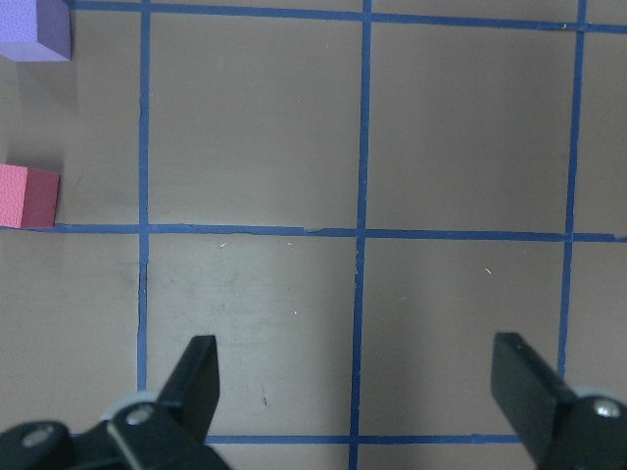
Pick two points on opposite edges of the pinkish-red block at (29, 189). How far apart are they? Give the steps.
True span ≈ 5.9 cm
Edges: (29, 168), (29, 227)
Span in the image = 227 - 168 = 59 px
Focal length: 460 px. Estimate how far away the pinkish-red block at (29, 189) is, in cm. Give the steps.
Depth = focal length * true span / span in the image = 460 * 5.9 / 59 = 46.0 cm
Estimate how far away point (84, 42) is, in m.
0.490
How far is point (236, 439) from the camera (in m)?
0.520
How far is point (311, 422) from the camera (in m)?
0.523
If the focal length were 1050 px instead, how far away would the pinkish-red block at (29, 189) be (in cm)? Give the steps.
Depth = focal length * true span / span in the image = 1050 * 5.9 / 59 = 105.0 cm
